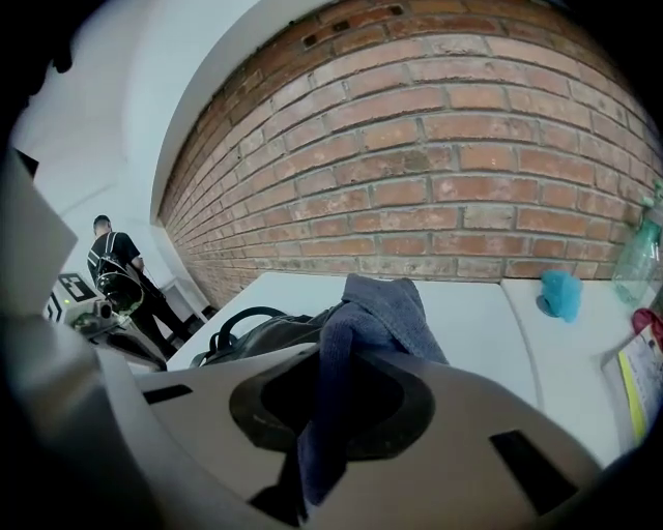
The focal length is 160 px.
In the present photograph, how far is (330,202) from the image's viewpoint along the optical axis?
0.369m

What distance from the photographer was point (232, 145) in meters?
0.389

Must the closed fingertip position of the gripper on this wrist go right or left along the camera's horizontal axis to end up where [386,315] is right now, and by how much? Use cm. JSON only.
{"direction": "right", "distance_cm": 4.4}

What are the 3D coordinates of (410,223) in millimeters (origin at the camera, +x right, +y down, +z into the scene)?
(169, -93, 314)

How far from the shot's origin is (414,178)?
26.4 centimetres

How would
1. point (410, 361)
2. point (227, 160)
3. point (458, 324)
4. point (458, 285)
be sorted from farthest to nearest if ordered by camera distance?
point (227, 160) > point (458, 285) > point (458, 324) > point (410, 361)

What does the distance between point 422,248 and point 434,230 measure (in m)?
0.052

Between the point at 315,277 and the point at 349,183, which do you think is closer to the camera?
the point at 349,183

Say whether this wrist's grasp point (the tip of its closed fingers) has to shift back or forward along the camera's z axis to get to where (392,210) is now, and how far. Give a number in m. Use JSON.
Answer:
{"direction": "forward", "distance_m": 0.212}

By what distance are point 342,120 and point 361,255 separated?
320 mm

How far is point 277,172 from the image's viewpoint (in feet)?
1.261

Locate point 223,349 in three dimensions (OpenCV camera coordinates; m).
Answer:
(-0.235, 0.180, 0.271)

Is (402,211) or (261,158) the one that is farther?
(261,158)

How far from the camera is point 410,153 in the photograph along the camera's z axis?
0.796 ft

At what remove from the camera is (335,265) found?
47.1 cm

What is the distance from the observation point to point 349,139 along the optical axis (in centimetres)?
27.3

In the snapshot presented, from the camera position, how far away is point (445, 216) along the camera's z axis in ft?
0.896

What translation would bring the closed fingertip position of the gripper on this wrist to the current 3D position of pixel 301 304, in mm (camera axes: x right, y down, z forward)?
(-78, 55, 309)

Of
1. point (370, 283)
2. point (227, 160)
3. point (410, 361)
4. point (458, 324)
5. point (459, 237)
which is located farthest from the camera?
point (227, 160)

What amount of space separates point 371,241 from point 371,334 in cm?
31.1

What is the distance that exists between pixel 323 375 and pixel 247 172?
0.570m

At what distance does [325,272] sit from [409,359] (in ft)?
1.434

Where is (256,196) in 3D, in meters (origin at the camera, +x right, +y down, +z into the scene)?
(-0.253, -0.229, 0.461)

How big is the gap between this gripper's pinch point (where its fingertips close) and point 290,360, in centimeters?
3.4

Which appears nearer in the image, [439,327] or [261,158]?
[439,327]

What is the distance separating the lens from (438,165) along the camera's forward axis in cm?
23.1

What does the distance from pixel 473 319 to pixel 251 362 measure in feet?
1.172
